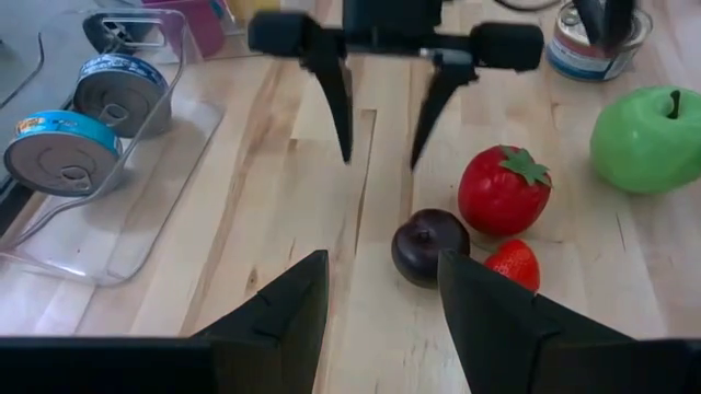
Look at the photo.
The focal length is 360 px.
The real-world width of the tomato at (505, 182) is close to 6.1 cm.
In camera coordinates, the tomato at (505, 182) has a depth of 24.9 cm.
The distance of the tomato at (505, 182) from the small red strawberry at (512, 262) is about 5.6 cm.
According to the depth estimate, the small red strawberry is 24.9 cm from the camera.
